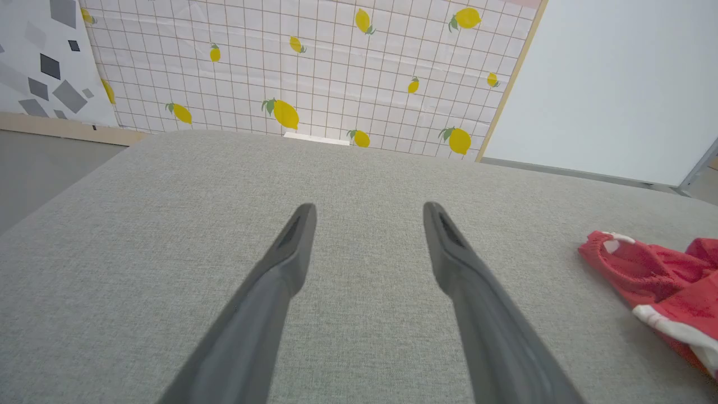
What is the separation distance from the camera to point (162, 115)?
35.58 inches

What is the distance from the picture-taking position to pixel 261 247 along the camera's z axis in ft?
0.766

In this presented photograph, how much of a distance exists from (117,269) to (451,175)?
37.4 centimetres

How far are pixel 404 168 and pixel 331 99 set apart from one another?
56.4 cm

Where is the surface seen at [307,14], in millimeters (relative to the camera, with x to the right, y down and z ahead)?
(-133, -479, 737)

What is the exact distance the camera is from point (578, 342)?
19.7 centimetres

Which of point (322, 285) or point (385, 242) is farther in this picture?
point (385, 242)

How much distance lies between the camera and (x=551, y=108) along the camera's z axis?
103.8 centimetres

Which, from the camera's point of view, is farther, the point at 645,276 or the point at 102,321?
the point at 645,276

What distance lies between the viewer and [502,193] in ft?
1.189

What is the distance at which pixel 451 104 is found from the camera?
0.868 metres

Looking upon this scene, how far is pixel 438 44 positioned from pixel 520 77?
0.409m

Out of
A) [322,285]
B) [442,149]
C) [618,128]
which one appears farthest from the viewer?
[618,128]

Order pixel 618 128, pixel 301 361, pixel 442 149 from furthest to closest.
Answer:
pixel 618 128
pixel 442 149
pixel 301 361

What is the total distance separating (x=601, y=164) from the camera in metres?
1.172

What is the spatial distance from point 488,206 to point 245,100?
0.808 meters

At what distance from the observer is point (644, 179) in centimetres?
121.2

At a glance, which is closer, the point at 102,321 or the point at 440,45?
the point at 102,321

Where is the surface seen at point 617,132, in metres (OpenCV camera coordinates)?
(1.075, -0.244, 1.086)

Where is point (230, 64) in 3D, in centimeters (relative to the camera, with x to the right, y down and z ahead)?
(-37.3, -37.7, 81.0)

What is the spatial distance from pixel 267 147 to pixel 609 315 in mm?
413

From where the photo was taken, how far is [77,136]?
3.133 feet

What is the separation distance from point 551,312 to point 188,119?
1.058 m
